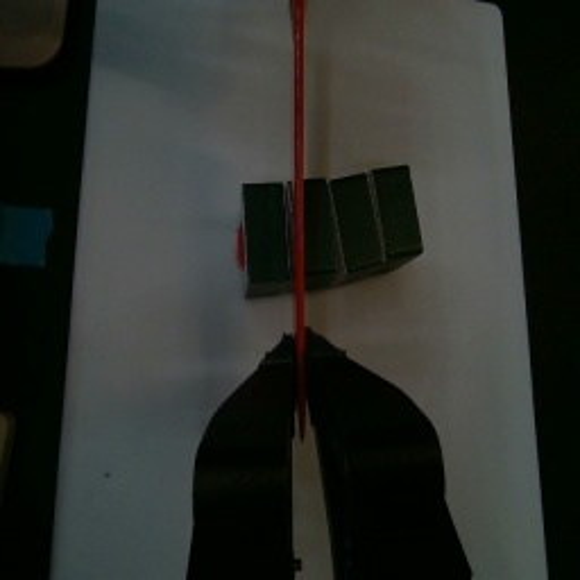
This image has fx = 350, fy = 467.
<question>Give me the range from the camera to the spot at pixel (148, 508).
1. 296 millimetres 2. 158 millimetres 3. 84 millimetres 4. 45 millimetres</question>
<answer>2. 158 millimetres</answer>
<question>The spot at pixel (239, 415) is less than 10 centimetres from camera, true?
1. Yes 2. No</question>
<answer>1. Yes</answer>
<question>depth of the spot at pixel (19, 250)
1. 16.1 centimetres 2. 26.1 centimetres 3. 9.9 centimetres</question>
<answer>1. 16.1 centimetres</answer>
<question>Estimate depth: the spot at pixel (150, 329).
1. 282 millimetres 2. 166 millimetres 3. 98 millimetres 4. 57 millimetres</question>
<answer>2. 166 millimetres</answer>
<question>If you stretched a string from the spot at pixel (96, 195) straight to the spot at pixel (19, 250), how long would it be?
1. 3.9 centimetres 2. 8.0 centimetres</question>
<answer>1. 3.9 centimetres</answer>
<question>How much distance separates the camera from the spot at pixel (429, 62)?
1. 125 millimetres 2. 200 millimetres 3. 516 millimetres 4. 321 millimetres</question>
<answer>2. 200 millimetres</answer>
